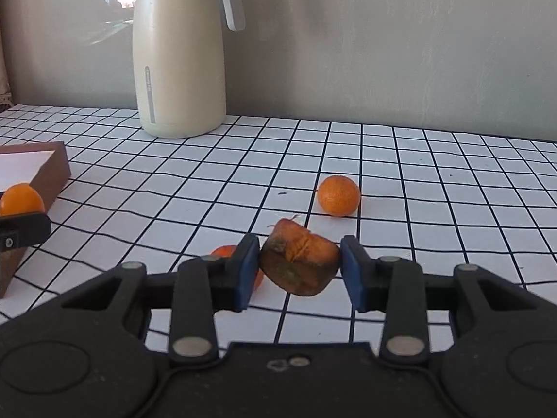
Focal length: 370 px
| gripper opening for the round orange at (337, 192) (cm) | 4.0 |
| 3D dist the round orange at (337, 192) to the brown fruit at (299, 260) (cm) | 20.3 |
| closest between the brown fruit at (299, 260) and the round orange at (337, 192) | brown fruit |
